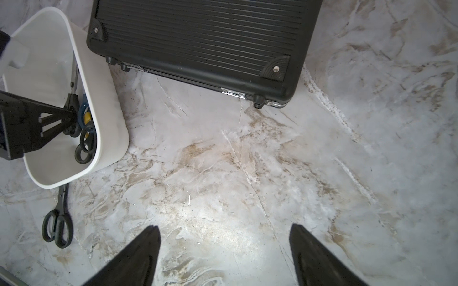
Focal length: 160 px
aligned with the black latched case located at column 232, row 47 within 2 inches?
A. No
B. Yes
A
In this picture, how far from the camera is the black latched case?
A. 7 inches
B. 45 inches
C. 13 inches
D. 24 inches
A
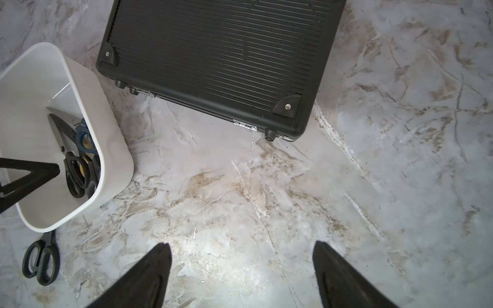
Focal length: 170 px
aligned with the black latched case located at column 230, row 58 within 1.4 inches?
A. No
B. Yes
A
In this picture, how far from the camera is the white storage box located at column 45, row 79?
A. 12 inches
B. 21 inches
A
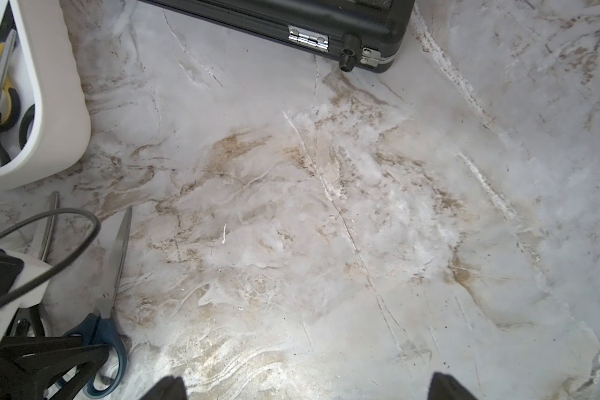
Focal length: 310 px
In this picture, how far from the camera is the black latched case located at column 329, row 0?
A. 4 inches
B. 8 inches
B
